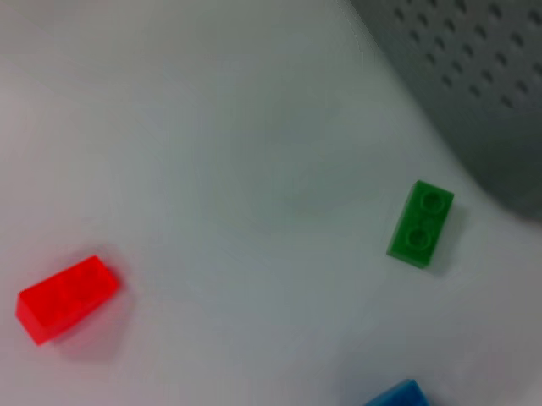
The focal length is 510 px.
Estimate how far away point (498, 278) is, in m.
0.21
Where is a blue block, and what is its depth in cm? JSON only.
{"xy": [407, 393], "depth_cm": 19.5}
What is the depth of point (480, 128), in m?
0.18
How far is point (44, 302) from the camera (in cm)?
18.4
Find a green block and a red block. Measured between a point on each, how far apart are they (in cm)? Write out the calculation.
Green block: at (417, 234), depth ≈ 20.5 cm
Red block: at (55, 304), depth ≈ 18.6 cm
Difference in the image plane ≈ 13.8 cm
Depth difference = 20.5 - 18.6 = 1.9 cm
Distance = √(difference in the image plane² + depth difference²) = √(13.8² + 1.9²) = 13.9 cm
